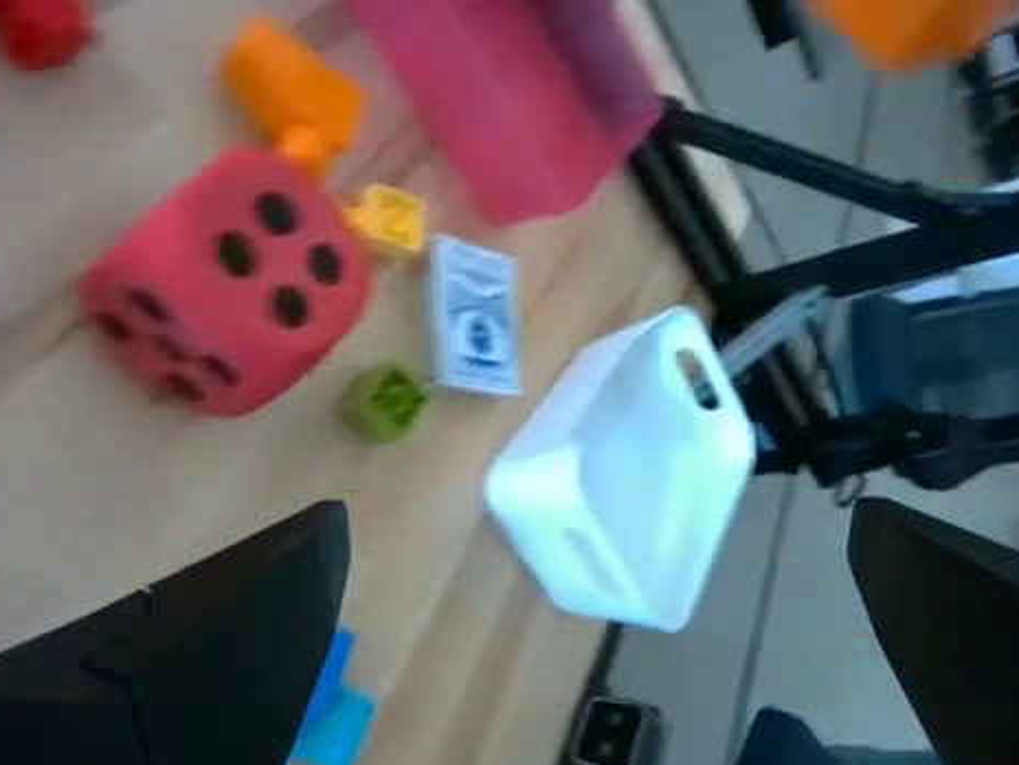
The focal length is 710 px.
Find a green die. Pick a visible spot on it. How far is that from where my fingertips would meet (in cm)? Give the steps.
Where the fingertips would meet: at (607, 527), depth: about 11.0 cm
Green die: at (387, 396), depth: about 36.8 cm
Forward = object depth - fingertip depth = 36.8 - 11.0 = 25.8 cm
Right of the fingertips: about -9.0 cm
Down from the fingertips: about -2.2 cm
Straight-line distance = sqrt(forward^2 + right^2 + down^2) = sqrt(25.8^2 + (-9.0)^2 + (-2.2)^2) = 27.4 cm
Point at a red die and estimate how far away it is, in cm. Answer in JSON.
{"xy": [225, 293], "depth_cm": 25.0}
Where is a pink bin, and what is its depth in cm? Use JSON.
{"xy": [519, 69], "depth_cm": 52.6}
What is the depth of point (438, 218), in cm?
44.4
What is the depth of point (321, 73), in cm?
35.6
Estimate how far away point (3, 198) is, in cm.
27.1
